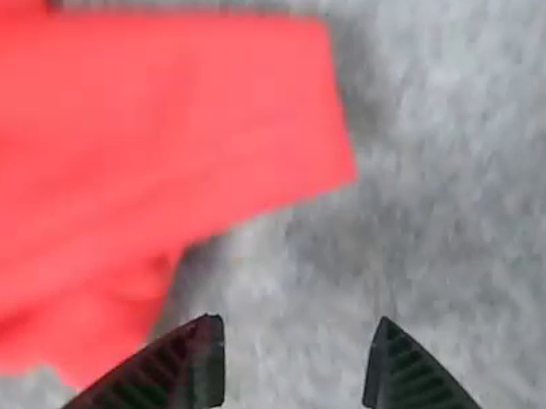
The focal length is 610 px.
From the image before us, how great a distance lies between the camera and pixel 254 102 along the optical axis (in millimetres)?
147

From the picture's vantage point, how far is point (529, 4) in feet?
0.473

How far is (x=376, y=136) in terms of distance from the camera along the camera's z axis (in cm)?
15.2

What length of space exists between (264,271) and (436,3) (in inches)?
3.04

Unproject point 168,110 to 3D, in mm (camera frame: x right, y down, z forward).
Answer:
(-26, -23, 148)

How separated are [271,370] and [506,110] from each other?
9.1 centimetres

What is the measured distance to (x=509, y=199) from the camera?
0.156 metres

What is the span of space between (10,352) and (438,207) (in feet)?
0.395

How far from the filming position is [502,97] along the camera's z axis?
0.150 metres

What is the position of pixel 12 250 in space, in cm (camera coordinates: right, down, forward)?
(-6.7, 1.2, 15.4)

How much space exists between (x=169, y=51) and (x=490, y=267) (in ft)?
0.321

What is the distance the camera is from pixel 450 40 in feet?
0.480

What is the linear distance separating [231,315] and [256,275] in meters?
0.014

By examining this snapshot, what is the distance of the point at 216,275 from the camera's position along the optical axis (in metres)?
0.162

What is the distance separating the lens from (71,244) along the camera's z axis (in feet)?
0.508

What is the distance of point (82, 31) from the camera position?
14.3 cm

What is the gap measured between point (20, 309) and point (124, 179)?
46 mm

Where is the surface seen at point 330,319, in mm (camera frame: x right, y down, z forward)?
(16, 31, 165)
